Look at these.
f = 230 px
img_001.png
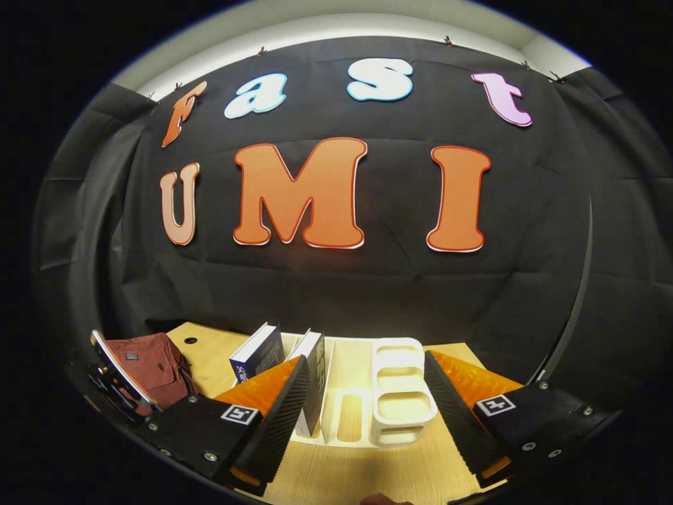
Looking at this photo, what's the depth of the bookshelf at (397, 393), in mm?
Roughly 288 millimetres.
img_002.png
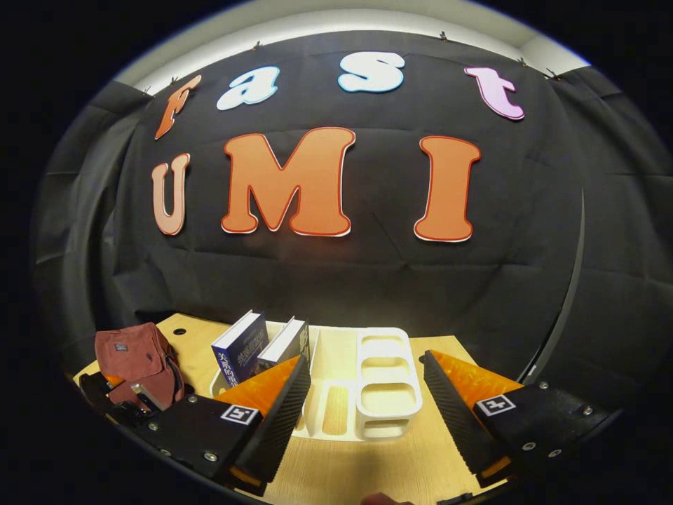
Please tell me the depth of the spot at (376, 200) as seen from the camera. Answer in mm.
Roughly 504 millimetres.
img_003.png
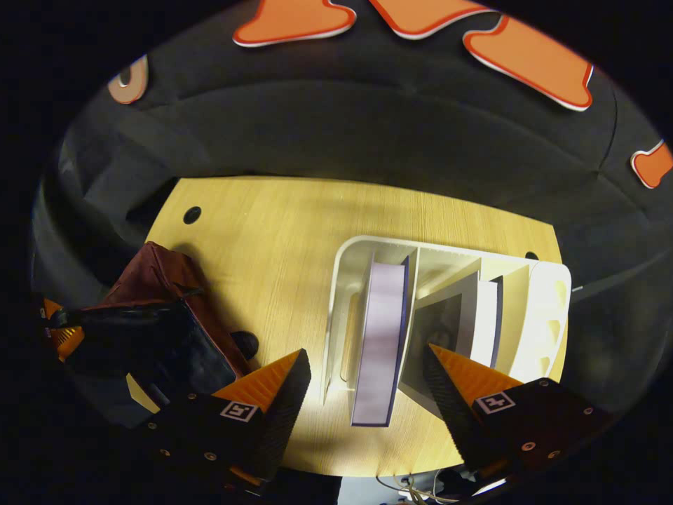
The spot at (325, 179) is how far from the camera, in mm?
Roughly 499 millimetres.
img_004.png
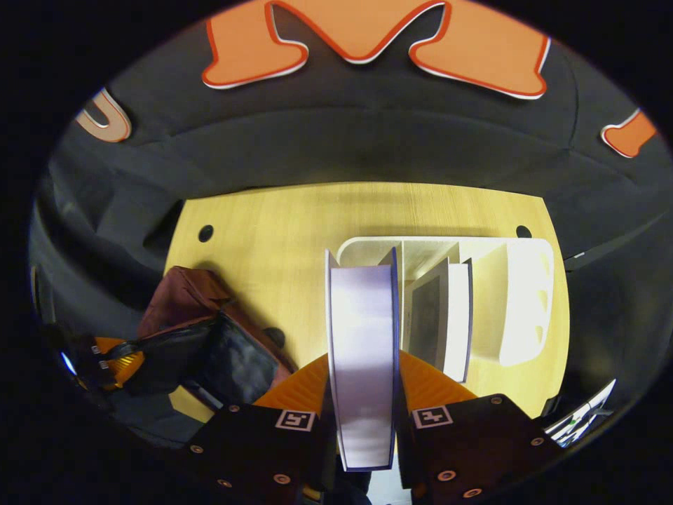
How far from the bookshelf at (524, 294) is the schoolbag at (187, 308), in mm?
Roughly 614 millimetres.
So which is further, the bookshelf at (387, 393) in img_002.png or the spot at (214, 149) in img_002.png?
The spot at (214, 149) in img_002.png.
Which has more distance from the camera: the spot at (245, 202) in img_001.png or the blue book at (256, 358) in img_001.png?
The spot at (245, 202) in img_001.png.
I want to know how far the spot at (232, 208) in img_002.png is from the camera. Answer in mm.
Roughly 557 millimetres.
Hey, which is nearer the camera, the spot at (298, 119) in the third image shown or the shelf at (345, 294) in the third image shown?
The spot at (298, 119) in the third image shown.
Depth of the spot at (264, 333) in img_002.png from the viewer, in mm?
Roughly 409 millimetres.
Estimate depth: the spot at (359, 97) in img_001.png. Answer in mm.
Roughly 475 millimetres.
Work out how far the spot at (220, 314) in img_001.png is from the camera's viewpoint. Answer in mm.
Roughly 705 millimetres.
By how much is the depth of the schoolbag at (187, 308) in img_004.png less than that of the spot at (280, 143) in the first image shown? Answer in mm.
137 millimetres.
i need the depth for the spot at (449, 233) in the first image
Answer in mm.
Roughly 497 millimetres.
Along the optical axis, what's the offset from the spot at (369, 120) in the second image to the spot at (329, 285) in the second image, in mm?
Roughly 128 millimetres.
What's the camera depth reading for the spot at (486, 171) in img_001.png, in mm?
Roughly 454 millimetres.
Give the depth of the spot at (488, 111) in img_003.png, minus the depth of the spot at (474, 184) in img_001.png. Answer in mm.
-301 millimetres.
